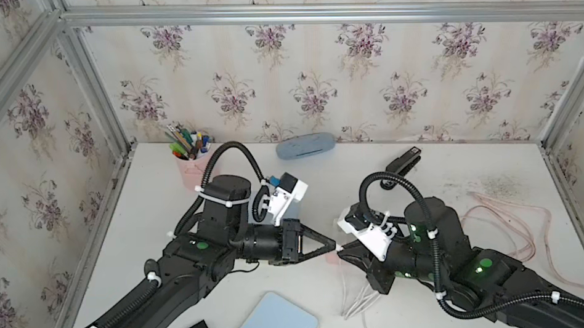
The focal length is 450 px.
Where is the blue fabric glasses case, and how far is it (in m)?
(312, 143), 1.190 m
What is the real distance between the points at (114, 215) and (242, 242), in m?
0.55
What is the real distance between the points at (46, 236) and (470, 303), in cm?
86.1
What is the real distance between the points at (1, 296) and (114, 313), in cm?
47.5
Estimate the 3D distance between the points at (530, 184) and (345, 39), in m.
0.59
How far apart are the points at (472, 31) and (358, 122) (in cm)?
35.6
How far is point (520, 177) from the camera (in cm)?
116.5
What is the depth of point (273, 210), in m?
0.72
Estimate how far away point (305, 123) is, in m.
1.21
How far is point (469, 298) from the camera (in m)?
0.56
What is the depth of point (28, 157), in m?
0.89
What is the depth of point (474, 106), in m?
1.19
